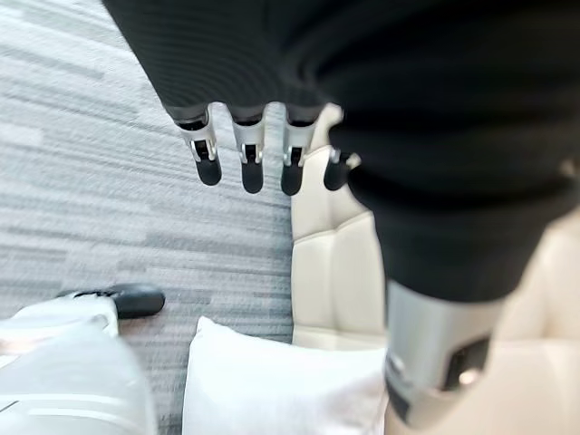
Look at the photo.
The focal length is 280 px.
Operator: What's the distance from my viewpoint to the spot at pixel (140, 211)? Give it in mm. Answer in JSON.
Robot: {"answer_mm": 573}
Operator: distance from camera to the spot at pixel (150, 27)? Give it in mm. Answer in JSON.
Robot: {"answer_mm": 64}
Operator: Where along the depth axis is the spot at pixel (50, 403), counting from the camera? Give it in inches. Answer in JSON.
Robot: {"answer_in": 5.8}
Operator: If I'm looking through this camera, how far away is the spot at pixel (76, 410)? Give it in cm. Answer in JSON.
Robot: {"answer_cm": 14.9}
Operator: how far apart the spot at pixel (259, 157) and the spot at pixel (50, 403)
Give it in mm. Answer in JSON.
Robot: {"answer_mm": 174}
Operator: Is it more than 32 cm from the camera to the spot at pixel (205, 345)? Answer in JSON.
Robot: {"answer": true}
